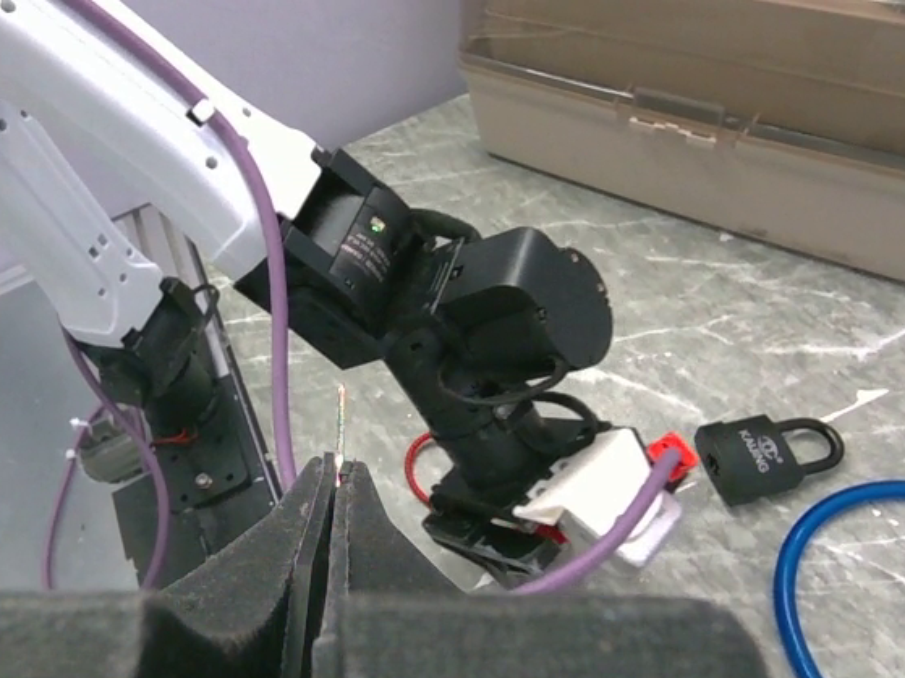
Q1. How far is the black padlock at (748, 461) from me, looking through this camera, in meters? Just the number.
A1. 0.466

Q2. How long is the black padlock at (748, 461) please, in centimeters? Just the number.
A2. 9.3

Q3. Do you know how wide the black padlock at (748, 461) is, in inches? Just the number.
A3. 2.1

